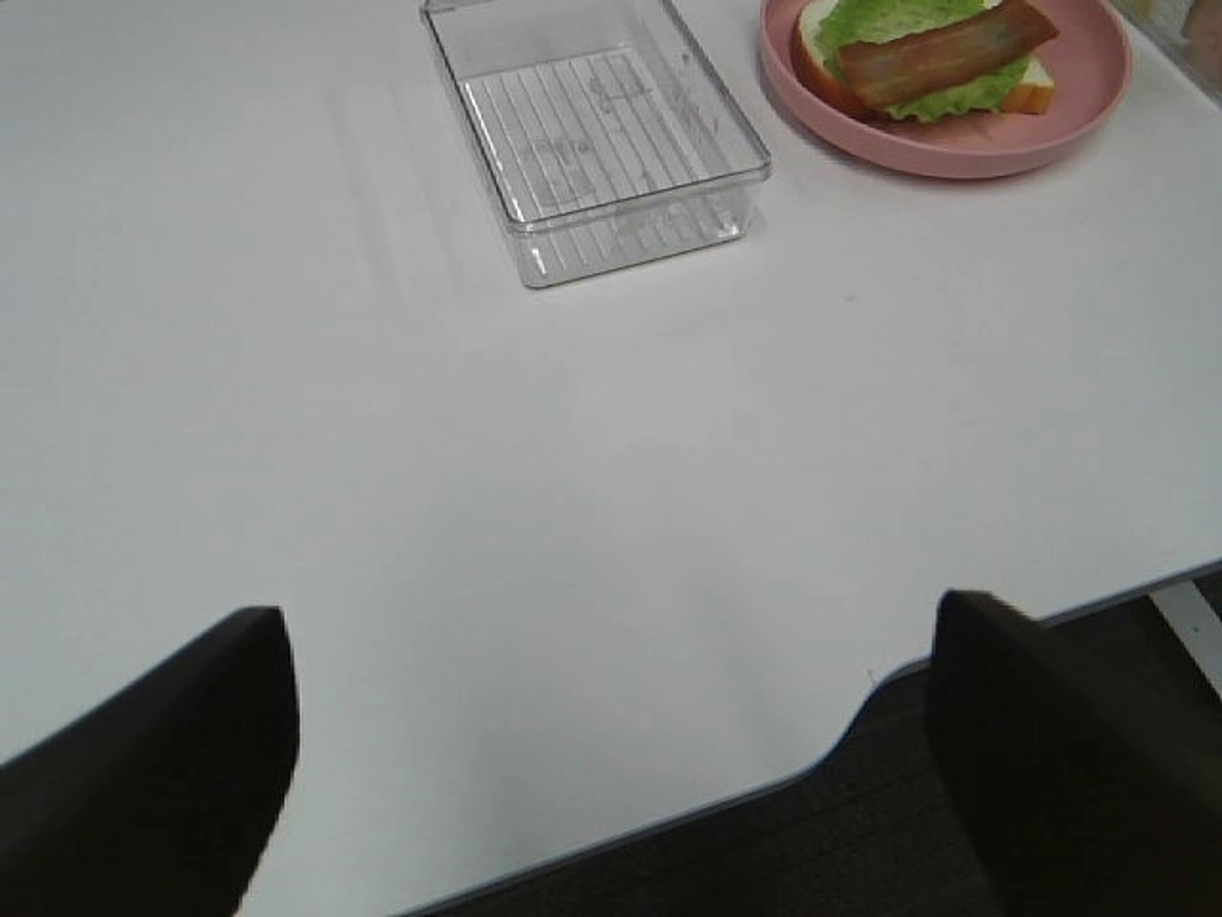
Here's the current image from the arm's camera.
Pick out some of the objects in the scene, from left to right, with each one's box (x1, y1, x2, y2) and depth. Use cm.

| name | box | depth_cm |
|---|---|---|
| clear plastic tray | [422, 0, 769, 287] | 53.5 |
| pink plate | [760, 0, 1132, 180] | 55.4 |
| bread slice | [790, 0, 1056, 118] | 53.1 |
| brown bacon strip | [838, 0, 1058, 109] | 51.6 |

